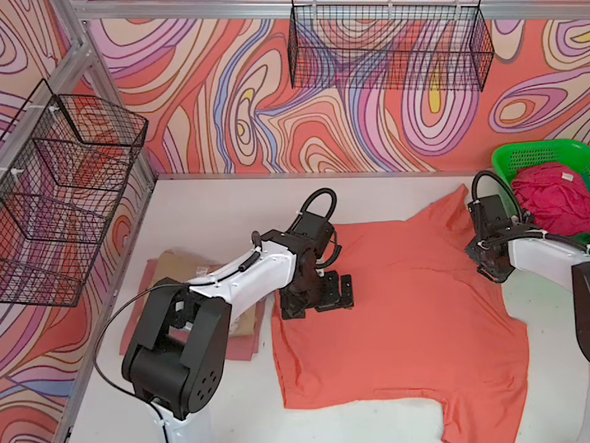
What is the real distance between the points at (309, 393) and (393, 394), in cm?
15.5
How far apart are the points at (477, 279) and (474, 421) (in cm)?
30.4
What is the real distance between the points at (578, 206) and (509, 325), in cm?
36.3
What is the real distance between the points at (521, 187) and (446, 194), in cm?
18.7
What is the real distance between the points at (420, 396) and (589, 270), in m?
0.425
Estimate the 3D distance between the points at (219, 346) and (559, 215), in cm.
85.4
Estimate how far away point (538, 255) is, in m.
0.689
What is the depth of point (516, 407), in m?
0.849
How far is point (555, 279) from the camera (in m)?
0.659
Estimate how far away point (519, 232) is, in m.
0.758
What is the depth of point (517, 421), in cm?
83.8
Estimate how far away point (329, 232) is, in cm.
81.9
